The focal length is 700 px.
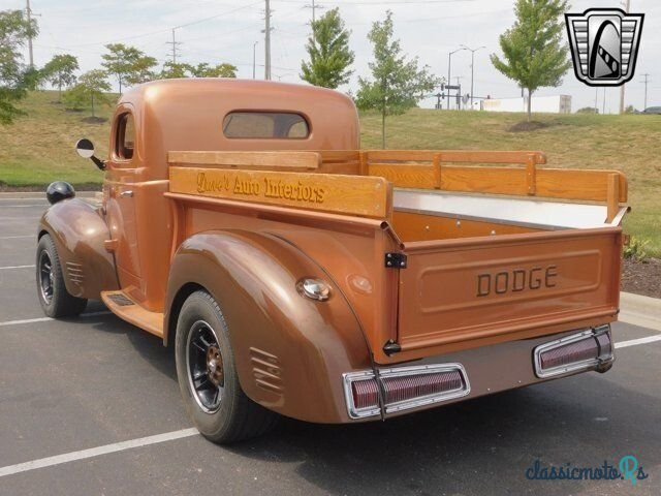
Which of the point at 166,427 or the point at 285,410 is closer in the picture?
the point at 285,410

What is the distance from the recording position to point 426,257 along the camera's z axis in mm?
2893

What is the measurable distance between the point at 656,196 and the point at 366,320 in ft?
57.0

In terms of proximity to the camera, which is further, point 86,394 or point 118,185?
point 118,185

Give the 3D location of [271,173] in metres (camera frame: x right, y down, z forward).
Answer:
(-0.28, -0.36, 3.31)

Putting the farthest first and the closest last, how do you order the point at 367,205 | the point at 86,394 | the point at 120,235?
the point at 120,235, the point at 86,394, the point at 367,205

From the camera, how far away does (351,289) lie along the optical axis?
2.99m

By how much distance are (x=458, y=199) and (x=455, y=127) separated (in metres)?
32.0

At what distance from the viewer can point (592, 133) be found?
30844 millimetres

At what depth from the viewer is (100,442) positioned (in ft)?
11.7

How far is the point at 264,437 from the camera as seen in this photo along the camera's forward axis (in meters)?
3.61

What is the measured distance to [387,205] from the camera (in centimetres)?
272

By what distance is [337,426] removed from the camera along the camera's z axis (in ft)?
12.4

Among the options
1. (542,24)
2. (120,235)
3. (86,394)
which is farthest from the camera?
(542,24)

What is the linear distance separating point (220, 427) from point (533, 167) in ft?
7.79

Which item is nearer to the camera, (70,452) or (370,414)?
(370,414)

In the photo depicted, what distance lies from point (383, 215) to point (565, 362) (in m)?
1.40

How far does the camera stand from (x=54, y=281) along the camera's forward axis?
230 inches

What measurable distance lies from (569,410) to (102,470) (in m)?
2.60

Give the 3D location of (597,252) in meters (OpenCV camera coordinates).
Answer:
(1.35, 0.02, 3.50)

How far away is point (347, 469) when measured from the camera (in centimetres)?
326

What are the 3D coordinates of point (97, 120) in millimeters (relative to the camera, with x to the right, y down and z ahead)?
(-12133, -6645, 36219)

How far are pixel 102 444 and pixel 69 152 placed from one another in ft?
93.9
